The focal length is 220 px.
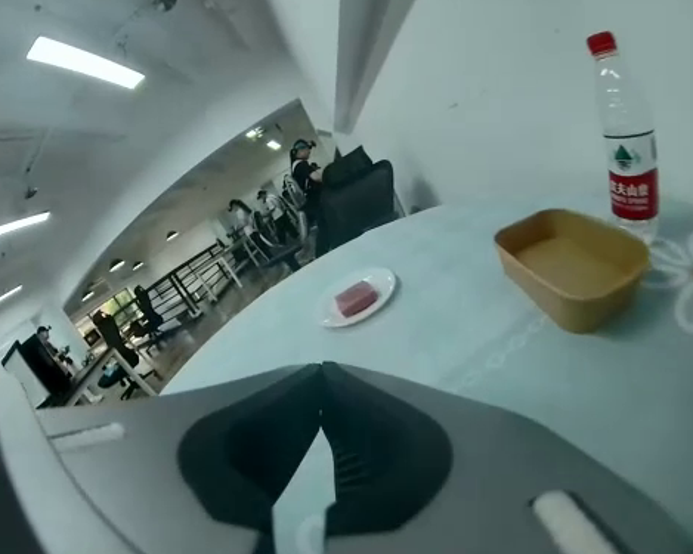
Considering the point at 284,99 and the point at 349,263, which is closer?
the point at 349,263

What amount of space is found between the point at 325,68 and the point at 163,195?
3.381 metres

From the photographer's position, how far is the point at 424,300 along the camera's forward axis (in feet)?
1.001

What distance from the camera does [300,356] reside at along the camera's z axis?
325 millimetres

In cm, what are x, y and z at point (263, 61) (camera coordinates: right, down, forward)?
(-106.0, -291.0, 210.5)

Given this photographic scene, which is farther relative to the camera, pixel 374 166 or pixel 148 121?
pixel 148 121

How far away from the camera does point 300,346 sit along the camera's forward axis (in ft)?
1.149

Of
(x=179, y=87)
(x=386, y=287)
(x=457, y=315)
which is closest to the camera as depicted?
(x=457, y=315)

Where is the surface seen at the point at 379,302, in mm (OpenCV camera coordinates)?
(50, 38, 340)

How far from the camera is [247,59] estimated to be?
6.755 feet

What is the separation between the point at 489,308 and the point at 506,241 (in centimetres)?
9.6

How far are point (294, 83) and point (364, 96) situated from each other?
183.0 centimetres

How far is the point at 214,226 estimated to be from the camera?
4.469 m

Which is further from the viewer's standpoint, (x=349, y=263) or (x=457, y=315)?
(x=349, y=263)

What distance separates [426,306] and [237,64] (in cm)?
378.0

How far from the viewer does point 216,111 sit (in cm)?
234.2

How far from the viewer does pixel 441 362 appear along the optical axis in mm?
214

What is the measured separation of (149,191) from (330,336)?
422.0cm

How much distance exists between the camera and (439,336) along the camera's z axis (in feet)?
0.795

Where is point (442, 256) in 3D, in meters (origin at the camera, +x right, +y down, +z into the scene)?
(0.168, -0.034, 0.376)

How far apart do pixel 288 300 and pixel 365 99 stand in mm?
1552

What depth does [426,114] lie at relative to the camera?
2.610ft

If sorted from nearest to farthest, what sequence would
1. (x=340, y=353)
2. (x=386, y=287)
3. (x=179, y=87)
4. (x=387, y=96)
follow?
(x=340, y=353) → (x=386, y=287) → (x=387, y=96) → (x=179, y=87)
